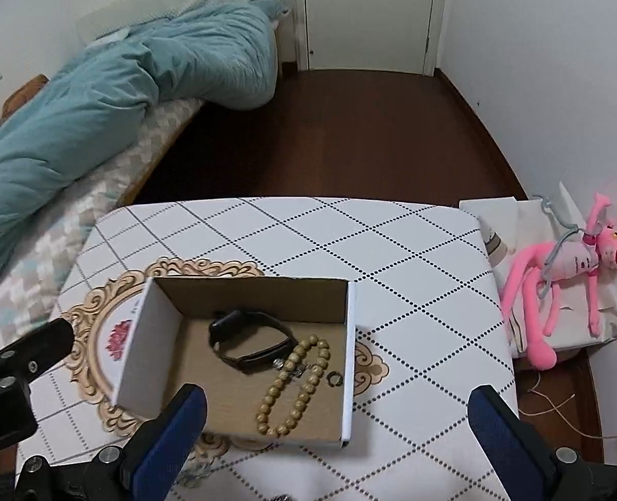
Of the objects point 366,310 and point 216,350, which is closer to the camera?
point 216,350

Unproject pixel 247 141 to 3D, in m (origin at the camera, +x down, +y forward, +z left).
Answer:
(-0.507, 1.369, 0.284)

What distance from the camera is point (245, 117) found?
153.1 cm

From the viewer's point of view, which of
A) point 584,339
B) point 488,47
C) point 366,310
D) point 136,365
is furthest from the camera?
point 488,47

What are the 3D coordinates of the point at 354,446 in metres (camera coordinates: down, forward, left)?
(0.159, 0.219, -0.035)

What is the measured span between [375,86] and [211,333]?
1888 millimetres

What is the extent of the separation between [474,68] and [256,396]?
1.731 m

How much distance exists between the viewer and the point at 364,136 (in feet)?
4.357

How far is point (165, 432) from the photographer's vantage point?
0.235 feet

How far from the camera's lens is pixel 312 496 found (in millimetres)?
194

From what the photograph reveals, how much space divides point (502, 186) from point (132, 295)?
129.5cm

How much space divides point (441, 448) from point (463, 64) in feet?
6.110

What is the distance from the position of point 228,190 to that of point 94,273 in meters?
0.830

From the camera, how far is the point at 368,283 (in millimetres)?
319

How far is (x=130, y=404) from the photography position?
203 millimetres

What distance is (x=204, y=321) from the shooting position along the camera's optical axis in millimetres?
303

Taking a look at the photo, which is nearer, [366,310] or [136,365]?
[136,365]

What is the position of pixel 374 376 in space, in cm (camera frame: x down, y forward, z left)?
(11.0, 25.6, -5.8)

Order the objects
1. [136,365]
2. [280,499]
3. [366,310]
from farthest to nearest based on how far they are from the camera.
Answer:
1. [366,310]
2. [136,365]
3. [280,499]

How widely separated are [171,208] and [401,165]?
98.8 centimetres

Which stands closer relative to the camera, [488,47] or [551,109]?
[551,109]

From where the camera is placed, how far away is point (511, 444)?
0.062 m

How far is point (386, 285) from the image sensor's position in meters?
0.316
